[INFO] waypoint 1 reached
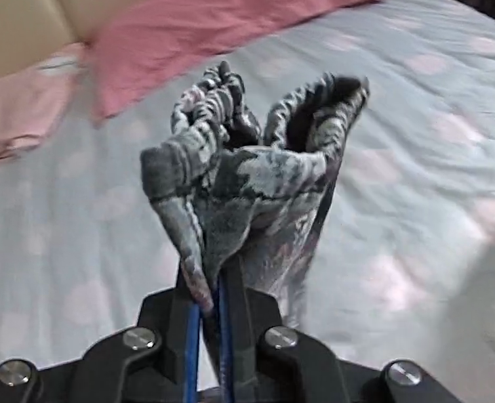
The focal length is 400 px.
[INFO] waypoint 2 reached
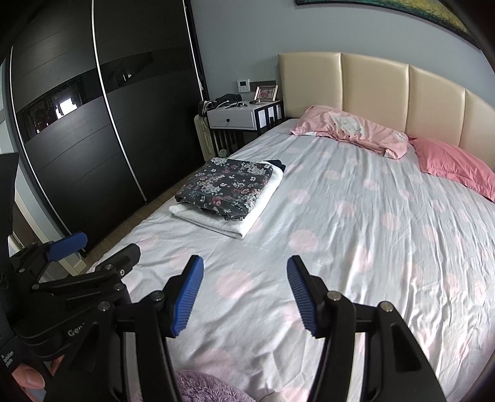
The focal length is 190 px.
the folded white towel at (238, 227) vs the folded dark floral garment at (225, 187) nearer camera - The folded white towel
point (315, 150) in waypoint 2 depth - 79.2 centimetres
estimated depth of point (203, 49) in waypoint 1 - 83.5 centimetres
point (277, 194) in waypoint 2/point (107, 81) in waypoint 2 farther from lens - Point (107, 81) in waypoint 2
